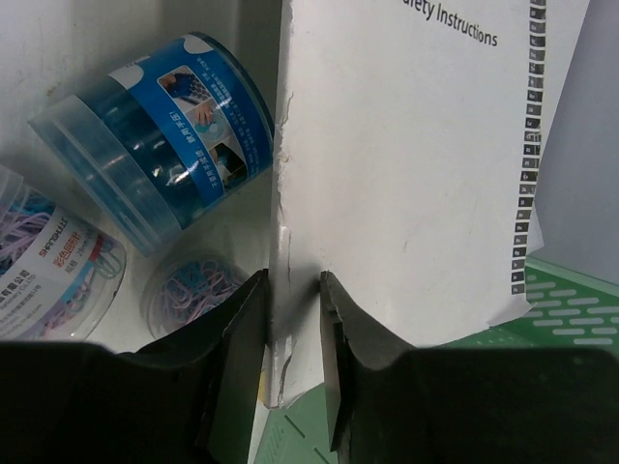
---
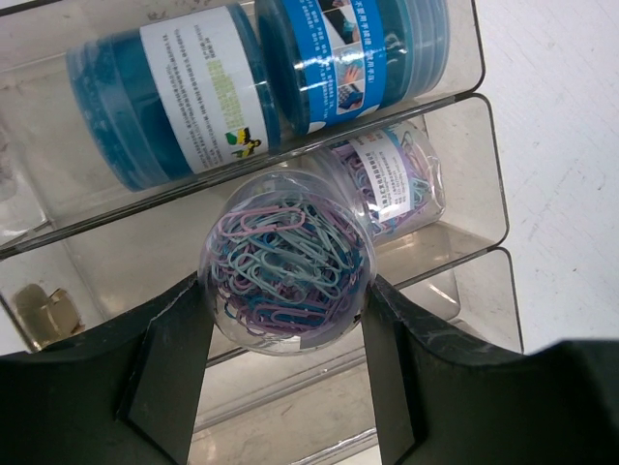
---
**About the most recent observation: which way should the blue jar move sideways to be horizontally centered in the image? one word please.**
right

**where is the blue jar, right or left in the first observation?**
left

